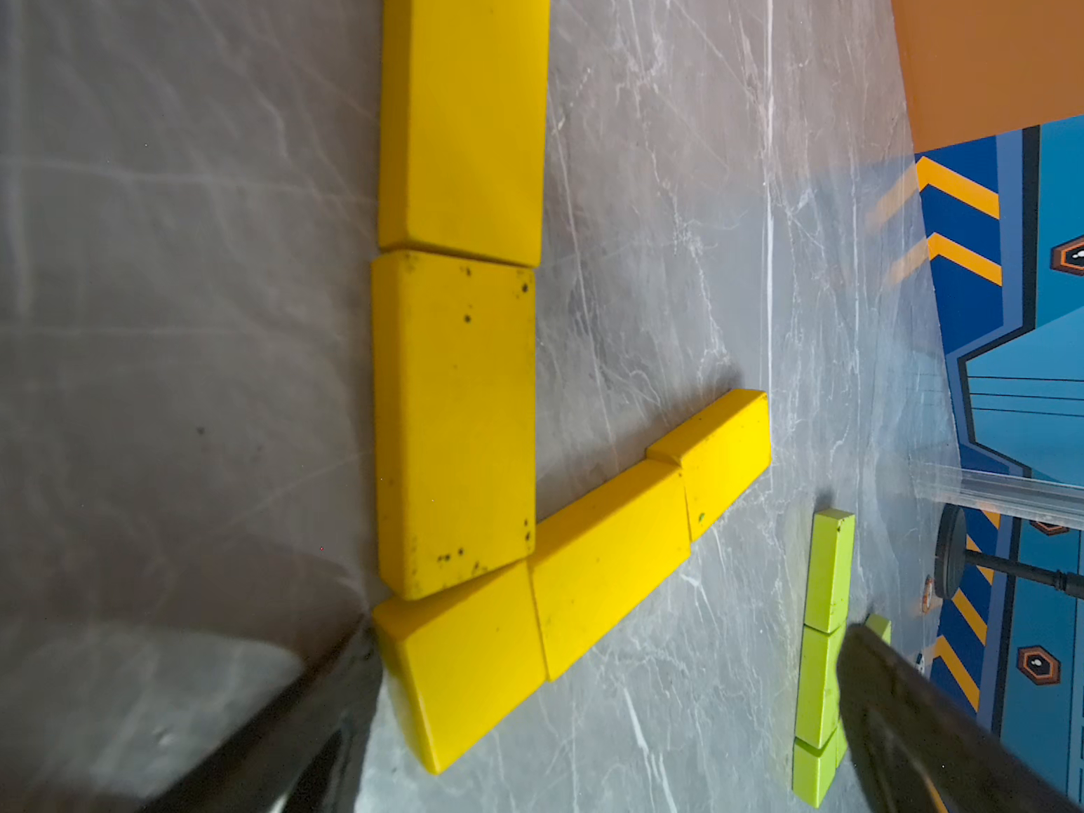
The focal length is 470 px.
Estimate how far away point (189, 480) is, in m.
0.074
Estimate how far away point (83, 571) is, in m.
0.066
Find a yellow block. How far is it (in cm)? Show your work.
Location: (452, 308)
Edges: (452, 257), (459, 582)
Size in pixels = √((459 - 452)² + (582 - 257)²) = 325 px
Actual size ≈ 5.9 cm
Depth = focal length · actual size / size in pixels = 470 · 5.9 / 325 = 8.5 cm
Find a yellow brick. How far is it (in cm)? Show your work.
Location: (462, 653)
Edges: (391, 693), (540, 649)
Size in pixels = √((540 - 391)² + (693 - 649)²) = 155 px
Actual size ≈ 3.1 cm
Depth = focal length · actual size / size in pixels = 470 · 3.1 / 155 = 9.4 cm
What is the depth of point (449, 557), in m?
0.091
